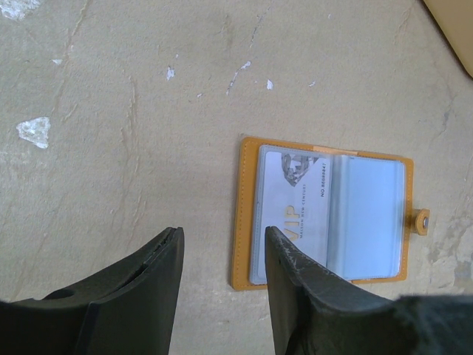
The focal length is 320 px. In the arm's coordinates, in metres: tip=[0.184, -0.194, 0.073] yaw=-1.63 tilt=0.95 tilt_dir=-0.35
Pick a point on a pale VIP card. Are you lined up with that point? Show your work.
Pale VIP card: pixel (294, 180)
Going straight down, the gripper lands at: (190, 224)
Offset right in the image ≈ 0.070 m
Offset up in the image ≈ 0.029 m
Image right, in the arm's axes = (cos(yaw), sin(yaw)) = (cos(-1.63), sin(-1.63)) = (-0.059, -0.998)
Image up, in the arm's axes = (-sin(yaw), cos(yaw)) = (0.998, -0.059)
Move = offset right · image right + offset up · image up = 0.070 · (-0.059, -0.998) + 0.029 · (0.998, -0.059) = (0.025, -0.072) m
Target = tip + move = (0.184, -0.194) + (0.025, -0.072) = (0.209, -0.266) m
Length of the move = √(0.025² + (-0.072)²) = 0.076 m
Lined up (within 0.02 m)? 0.076 ≥ 0.02, so no
